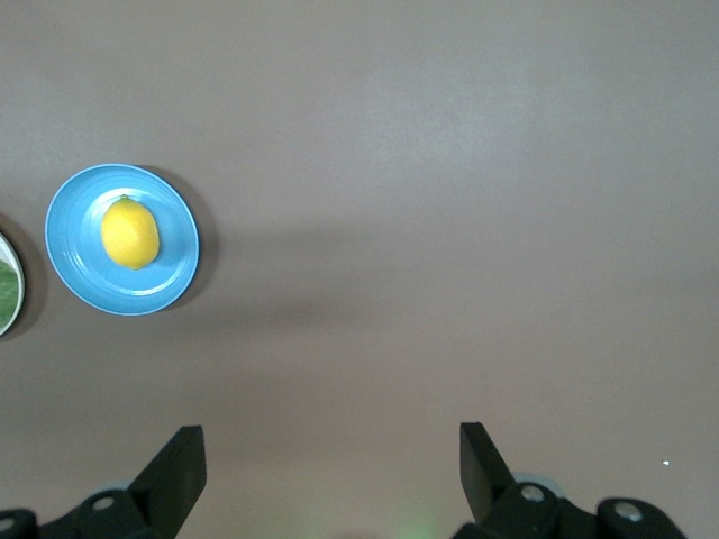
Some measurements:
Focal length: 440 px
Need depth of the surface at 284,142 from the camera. 21.6 in
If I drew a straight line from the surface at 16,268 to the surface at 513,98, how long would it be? 26.6 in
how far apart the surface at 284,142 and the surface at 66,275 13.2 in
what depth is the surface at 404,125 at 21.4 in
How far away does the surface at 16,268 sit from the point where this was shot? 22.2 in
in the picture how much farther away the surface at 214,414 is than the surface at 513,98 3.7 in
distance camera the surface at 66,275 22.3 in
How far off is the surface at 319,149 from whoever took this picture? 21.7 in
